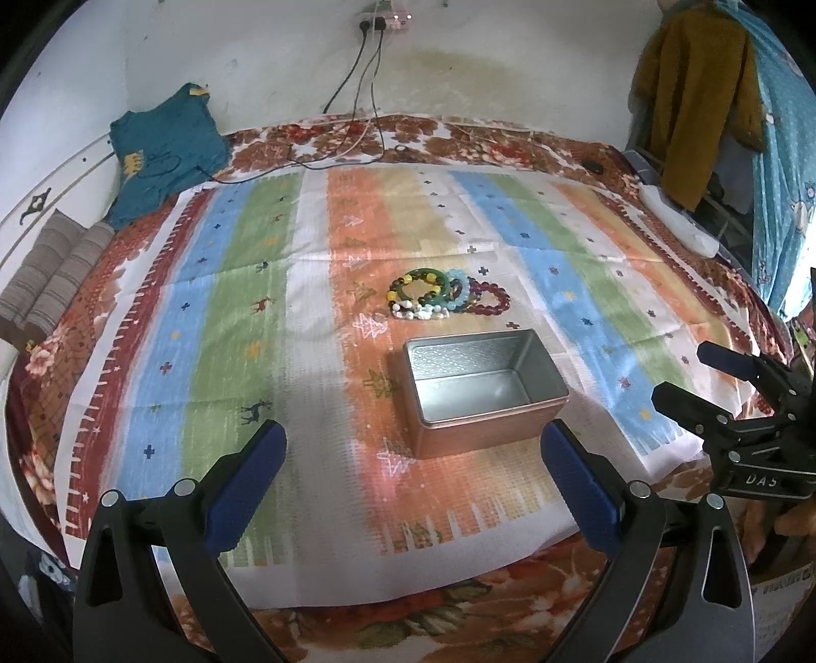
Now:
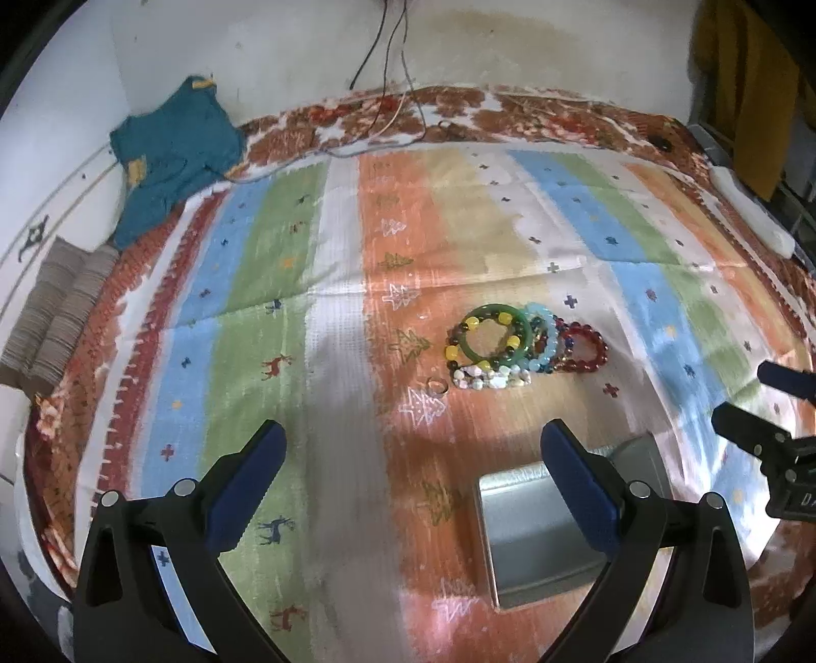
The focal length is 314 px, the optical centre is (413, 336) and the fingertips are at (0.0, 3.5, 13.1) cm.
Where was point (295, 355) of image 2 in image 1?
[277, 297]
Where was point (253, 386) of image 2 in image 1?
[243, 318]
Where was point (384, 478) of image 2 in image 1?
[341, 365]
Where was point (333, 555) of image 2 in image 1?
[299, 424]
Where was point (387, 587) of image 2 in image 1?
[341, 440]
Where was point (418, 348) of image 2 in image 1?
[368, 294]
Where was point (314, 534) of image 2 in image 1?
[286, 409]
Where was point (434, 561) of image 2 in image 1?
[377, 424]
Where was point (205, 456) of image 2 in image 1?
[198, 368]
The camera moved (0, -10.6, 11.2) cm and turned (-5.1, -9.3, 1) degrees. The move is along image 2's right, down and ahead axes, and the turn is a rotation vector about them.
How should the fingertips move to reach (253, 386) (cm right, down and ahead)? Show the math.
Same point in image 1: (243, 318)
Lens distortion: too large to triangulate
Depth ~ 28.3 cm
Right of the camera ~ -16.0 cm
Down from the camera ~ 5.0 cm
From the fingertips = (right, down, depth) - fingertips = (-16.0, 5.0, 28.3) - (0.0, 3.5, 13.1) = (-16.0, 1.5, 15.2) cm
Would closing now pinch that exact spot? no
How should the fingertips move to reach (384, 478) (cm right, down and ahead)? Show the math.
Same point in image 1: (341, 365)
Lens distortion: small
With the camera's turn undone = (341, 365) rotated by (5.1, 9.3, -1) degrees = (394, 337)
Disparity in y = 337 - 478 = -141 px
Pixels from centre = 337 - 336 = 1 px
Depth = (focal length * move down - pixels from centre * move ahead) / disparity = (314 * (-10.6) - 1 * 11.2) / (-141) = (-3328.4 - 11.2) / (-141) = -3339.6 / (-141) = 23.7 cm
Right of the camera ~ -2.4 cm
Down from the camera ~ 11.6 cm
From the fingertips = (right, down, depth) - fingertips = (-2.4, 11.6, 23.7) - (0.0, 3.5, 13.1) = (-2.4, 8.1, 10.6) cm
Would closing now pinch that exact spot? no
